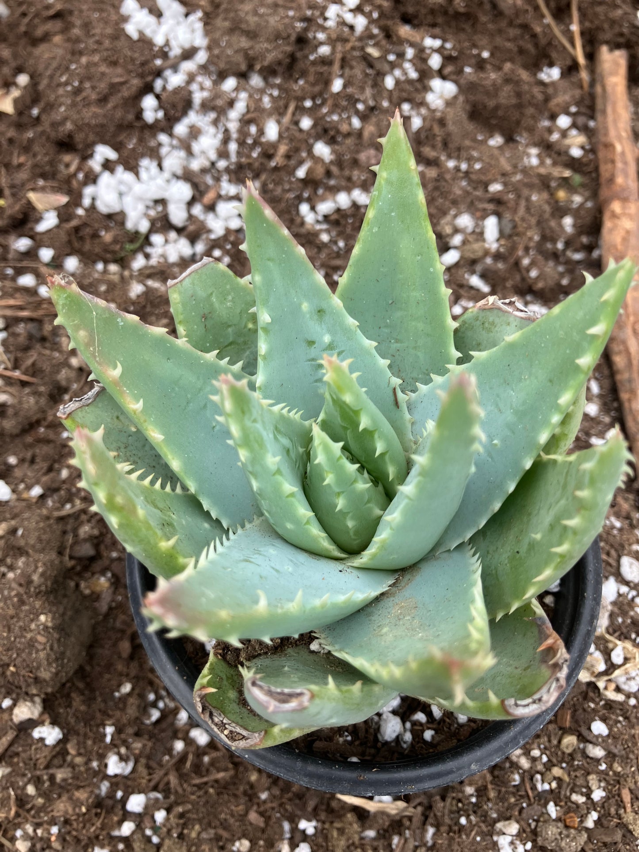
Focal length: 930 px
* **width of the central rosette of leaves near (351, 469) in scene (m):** 0.051
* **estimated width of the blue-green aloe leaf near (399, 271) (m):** 0.025
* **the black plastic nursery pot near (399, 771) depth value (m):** 0.229
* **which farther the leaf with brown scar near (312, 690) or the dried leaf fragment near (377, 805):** dried leaf fragment
